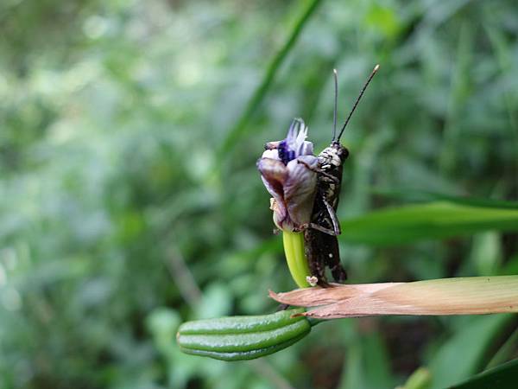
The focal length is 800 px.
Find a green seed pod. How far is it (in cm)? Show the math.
Location: (242, 334)
Edges: (178, 341), (309, 328)
Apparent size = sqrt((309 - 178)^2 + (341 - 328)^2) = 132 px
Physical size: about 2.9 cm
Depth = focal length * physical size / apparent size = 800 * 2.9 / 132 = 17.6 cm
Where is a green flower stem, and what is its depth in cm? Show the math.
Location: (296, 257)
Edges: (290, 232), (303, 287)
Apparent size = sqrt((303 - 290)^2 + (287 - 232)^2) = 57 px
Physical size: about 1.2 cm
Depth = focal length * physical size / apparent size = 800 * 1.2 / 57 = 16.8 cm
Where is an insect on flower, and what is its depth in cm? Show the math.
Location: (307, 198)
Edges: (307, 284), (335, 70)
Apparent size = sqrt((335 - 307)^2 + (284 - 70)^2) = 216 px
Physical size: about 4.7 cm
Depth = focal length * physical size / apparent size = 800 * 4.7 / 216 = 17.4 cm
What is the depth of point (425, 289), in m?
0.165
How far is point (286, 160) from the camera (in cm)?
17.1
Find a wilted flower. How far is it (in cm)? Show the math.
Location: (290, 177)
Edges: (291, 231), (293, 121)
Apparent size = sqrt((293 - 291)^2 + (231 - 121)^2) = 110 px
Physical size: about 2.3 cm
Depth = focal length * physical size / apparent size = 800 * 2.3 / 110 = 16.7 cm
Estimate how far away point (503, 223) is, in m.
0.217
